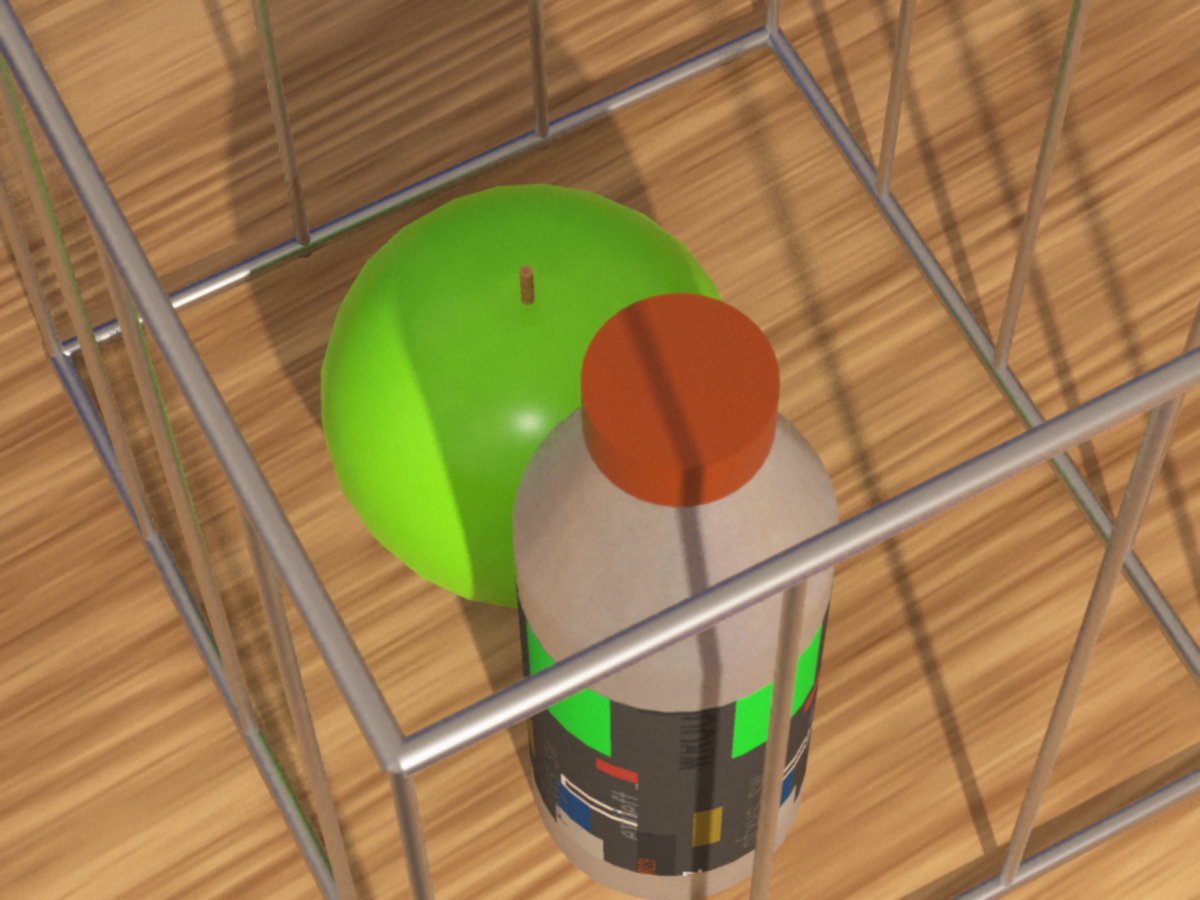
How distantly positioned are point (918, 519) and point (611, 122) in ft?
0.956

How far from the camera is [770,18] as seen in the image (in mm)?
672

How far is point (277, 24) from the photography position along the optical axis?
2.247ft

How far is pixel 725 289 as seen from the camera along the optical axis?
2.142 ft

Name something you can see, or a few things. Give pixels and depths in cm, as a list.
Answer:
- bottle (640, 544): 47.3 cm

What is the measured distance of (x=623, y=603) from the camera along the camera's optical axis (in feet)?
1.581

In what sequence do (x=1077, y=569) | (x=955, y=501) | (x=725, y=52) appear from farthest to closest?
(x=725, y=52)
(x=1077, y=569)
(x=955, y=501)

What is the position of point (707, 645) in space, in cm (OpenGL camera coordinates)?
(1.7, -3.1, -48.6)

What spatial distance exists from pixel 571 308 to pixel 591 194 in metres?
0.035

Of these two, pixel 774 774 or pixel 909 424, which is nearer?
pixel 774 774

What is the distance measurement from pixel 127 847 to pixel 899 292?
0.200 metres

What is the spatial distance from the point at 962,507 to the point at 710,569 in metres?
0.164

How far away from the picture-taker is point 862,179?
66.0cm

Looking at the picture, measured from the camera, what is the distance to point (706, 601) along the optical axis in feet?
1.275

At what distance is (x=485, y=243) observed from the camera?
0.572 metres

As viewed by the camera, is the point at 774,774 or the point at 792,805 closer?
the point at 774,774

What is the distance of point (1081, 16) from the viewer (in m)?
0.523

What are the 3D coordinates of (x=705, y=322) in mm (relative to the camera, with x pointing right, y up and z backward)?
(16, 19, -462)
